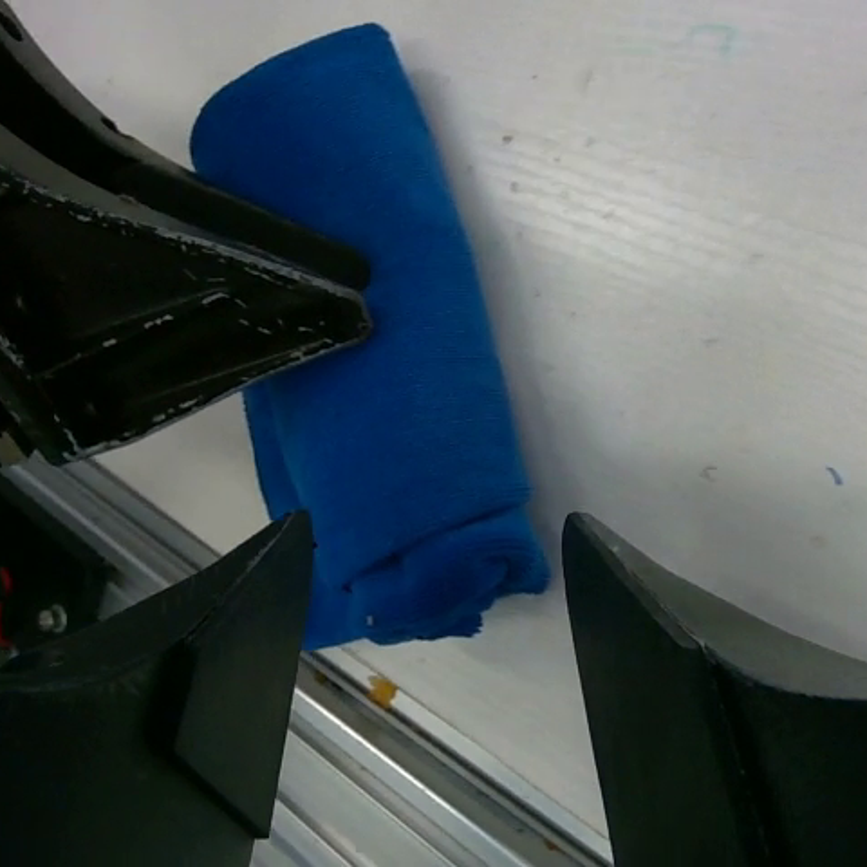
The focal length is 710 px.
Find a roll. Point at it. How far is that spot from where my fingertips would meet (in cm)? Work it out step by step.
Where the fingertips would meet: at (435, 530), depth ≈ 14.9 cm
Roll: at (394, 416), depth ≈ 19.7 cm
Forward = object depth − fingertip depth = 19.7 − 14.9 = 4.8 cm
Right of the fingertips ≈ -1.2 cm
Down from the fingertips ≈ -2.6 cm
Straight-line distance = √(forward² + right² + down²) = √(4.8² + (-1.2)² + (-2.6)²) = 5.6 cm
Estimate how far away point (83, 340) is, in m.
0.170
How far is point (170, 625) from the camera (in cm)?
8.6
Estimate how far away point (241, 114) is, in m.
0.211
